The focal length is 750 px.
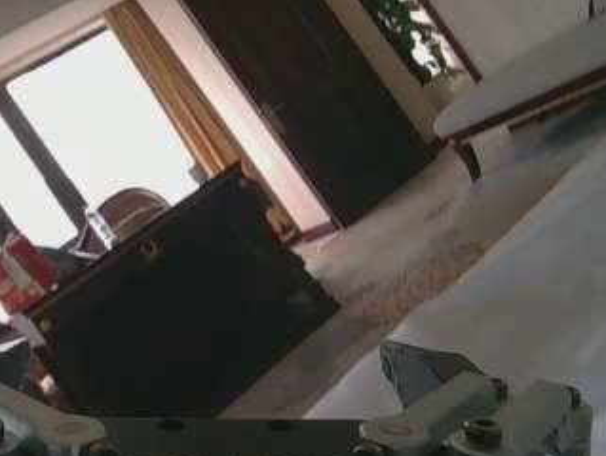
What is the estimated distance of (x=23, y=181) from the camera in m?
4.813

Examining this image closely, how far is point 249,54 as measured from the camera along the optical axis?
4884mm

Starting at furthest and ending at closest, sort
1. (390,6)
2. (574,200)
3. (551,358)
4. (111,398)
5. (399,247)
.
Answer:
(390,6)
(399,247)
(111,398)
(574,200)
(551,358)

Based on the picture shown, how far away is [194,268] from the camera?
321.7cm

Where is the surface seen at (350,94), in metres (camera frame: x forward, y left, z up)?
(5.160, -0.310, 0.914)

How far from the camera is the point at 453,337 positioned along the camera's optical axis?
0.586m

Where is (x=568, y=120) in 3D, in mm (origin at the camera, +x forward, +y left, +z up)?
(3907, -1285, 535)

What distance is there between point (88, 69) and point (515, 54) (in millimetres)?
2856

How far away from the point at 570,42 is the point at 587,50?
0.350 metres

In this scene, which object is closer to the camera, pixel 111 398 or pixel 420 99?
pixel 111 398

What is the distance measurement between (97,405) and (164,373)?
325 mm

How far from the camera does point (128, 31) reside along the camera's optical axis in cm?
529.0

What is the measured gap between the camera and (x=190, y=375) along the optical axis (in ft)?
10.185

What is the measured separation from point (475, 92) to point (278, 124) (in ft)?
4.586

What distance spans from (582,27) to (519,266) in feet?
11.162

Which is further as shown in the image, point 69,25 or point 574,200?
point 69,25

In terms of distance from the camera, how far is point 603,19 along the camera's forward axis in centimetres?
357.5

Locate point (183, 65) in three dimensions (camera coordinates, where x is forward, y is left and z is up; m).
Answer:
(5.298, 0.866, 1.178)

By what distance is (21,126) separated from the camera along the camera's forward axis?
4874 mm

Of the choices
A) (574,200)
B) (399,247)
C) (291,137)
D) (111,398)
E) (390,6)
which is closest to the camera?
(574,200)

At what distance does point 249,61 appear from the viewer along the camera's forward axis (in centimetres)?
487.7

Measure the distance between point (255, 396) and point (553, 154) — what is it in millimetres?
1699

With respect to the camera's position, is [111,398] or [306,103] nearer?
[111,398]
